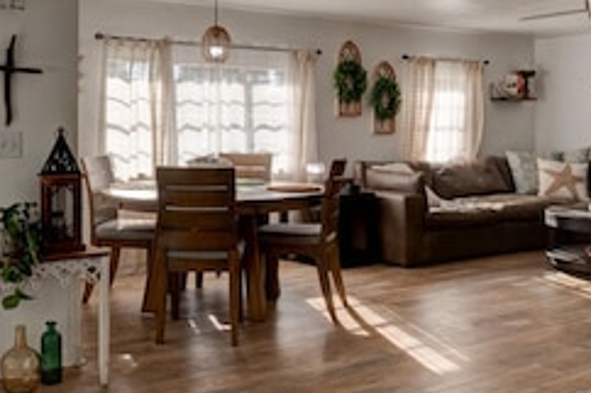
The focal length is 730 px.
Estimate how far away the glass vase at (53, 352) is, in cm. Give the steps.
Endpoints: (50, 320), (52, 385)
True span ≈ 31.3 cm
Span in pixels = √((52 - 50)² + (385 - 320)²) = 65 px
Depth = focal length · true span / span in pixels = 730 · 31.3 / 65 = 351.5 cm
